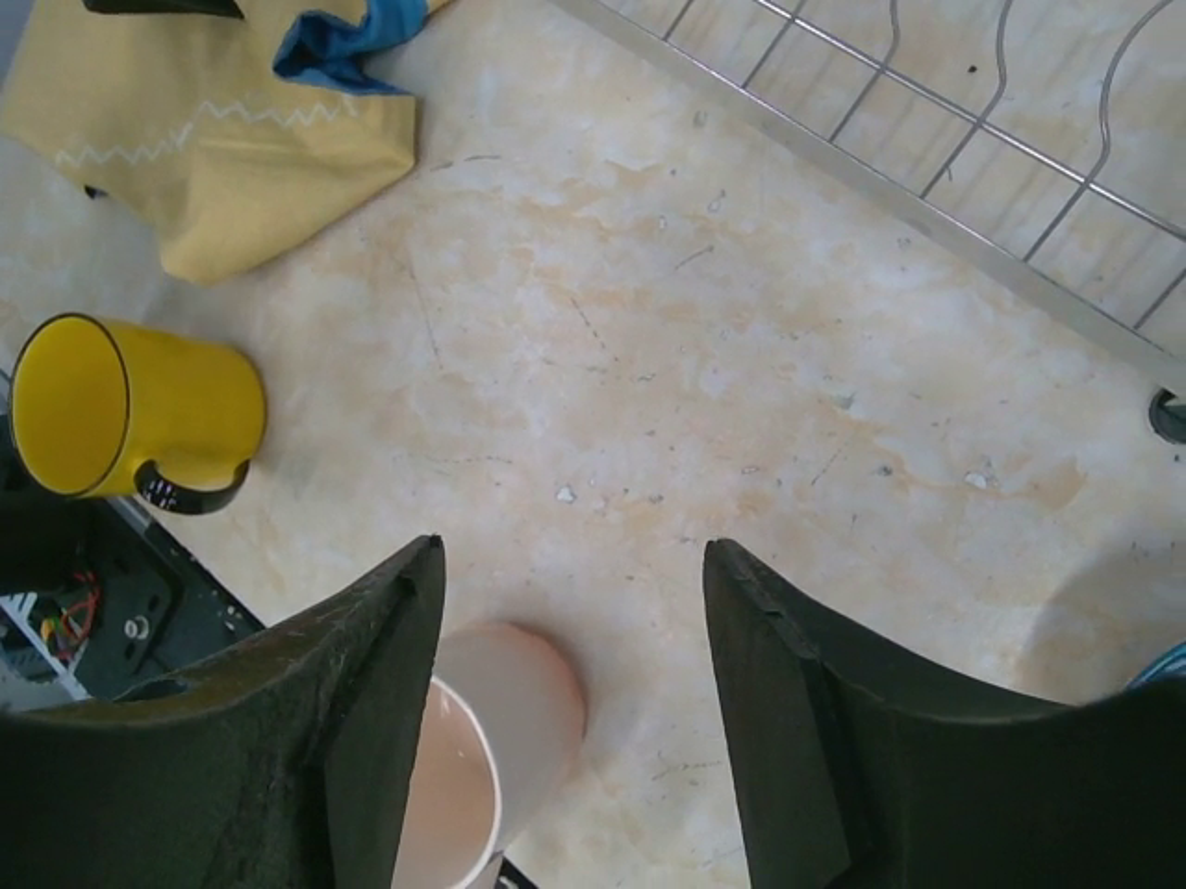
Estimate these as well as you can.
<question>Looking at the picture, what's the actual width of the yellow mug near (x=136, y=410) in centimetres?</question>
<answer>Around 8.1 cm.</answer>
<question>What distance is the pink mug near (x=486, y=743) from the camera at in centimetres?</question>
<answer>Around 25.0 cm.</answer>
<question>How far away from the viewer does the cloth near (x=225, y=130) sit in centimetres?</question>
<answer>Around 40.0 cm.</answer>
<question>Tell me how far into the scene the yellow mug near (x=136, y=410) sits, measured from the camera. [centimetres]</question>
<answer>Around 32.4 cm.</answer>
